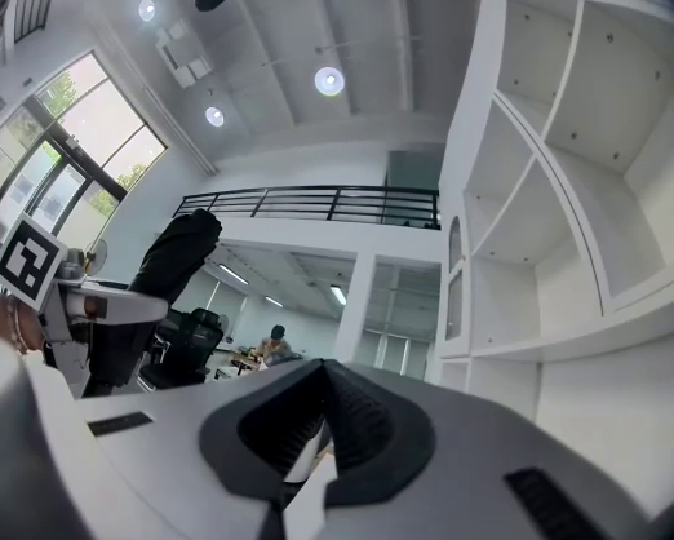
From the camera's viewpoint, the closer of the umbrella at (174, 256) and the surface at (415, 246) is the umbrella at (174, 256).
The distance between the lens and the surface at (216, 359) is 4.80 m.
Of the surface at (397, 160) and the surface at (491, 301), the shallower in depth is the surface at (491, 301).
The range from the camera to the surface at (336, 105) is 3.75 m.
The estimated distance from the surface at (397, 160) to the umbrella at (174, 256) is 4.49 m.
